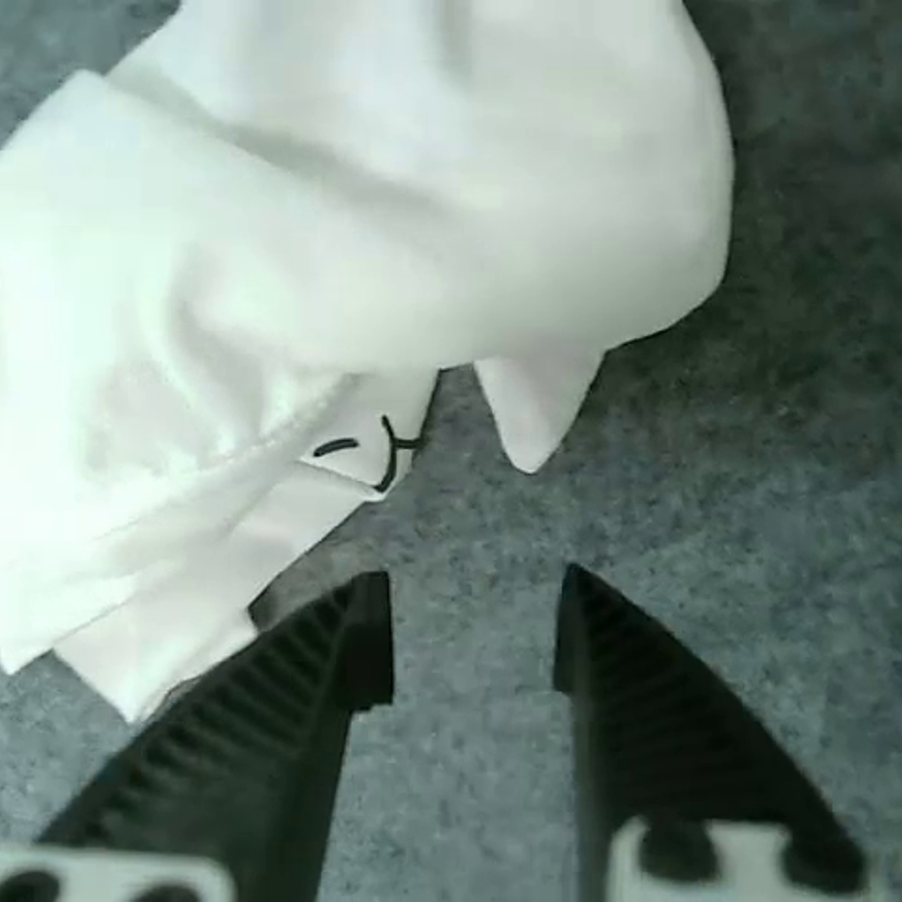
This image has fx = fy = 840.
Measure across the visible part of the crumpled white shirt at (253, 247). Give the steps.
Physical span: about 10.3 cm
Edge pixels: (130, 51), (399, 481)
Span in pixels = sqrt((399 - 130)^2 + (481 - 51)^2) = 507 px
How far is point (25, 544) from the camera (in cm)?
18.7
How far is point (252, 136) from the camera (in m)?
0.157
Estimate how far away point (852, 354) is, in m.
0.182
